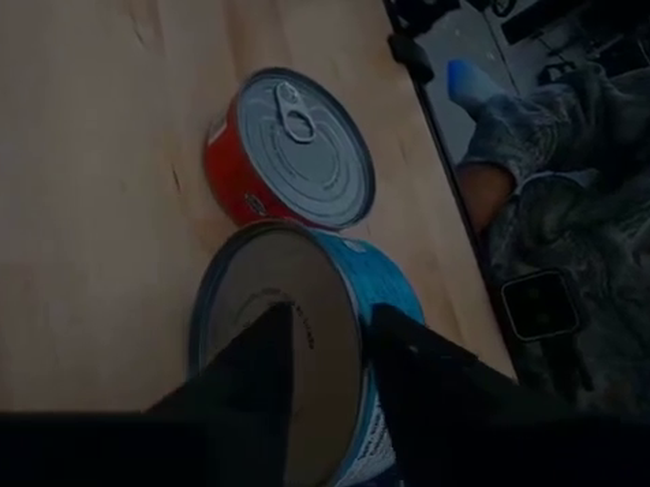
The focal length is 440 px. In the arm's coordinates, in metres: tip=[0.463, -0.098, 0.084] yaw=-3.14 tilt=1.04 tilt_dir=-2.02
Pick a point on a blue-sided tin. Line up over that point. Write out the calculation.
Blue-sided tin: at (303, 266)
Going straight down, the gripper lands at: (337, 326)
Offset right in the picture ≈ -0.007 m
Offset up in the picture ≈ 0.016 m
Picture right, in the arm's axes = (cos(yaw), sin(yaw)) = (cos(-3.14), sin(-3.14)) = (-1.000, -0.002)
Picture up, in the arm's axes = (-sin(yaw), cos(yaw)) = (0.002, -1.000)
Move = offset right × picture right + offset up × picture up = -0.007 × (-1.000, -0.002) + 0.016 × (0.002, -1.000) = (0.007, -0.016) m
New position = tip + move = (0.463, -0.098) + (0.007, -0.016) = (0.470, -0.114) m
Length of the move = √(0.007² + (-0.016)²) = 0.017 m
Lined up before the move (within 0.02 m)? 0.017 < 0.02, so yes
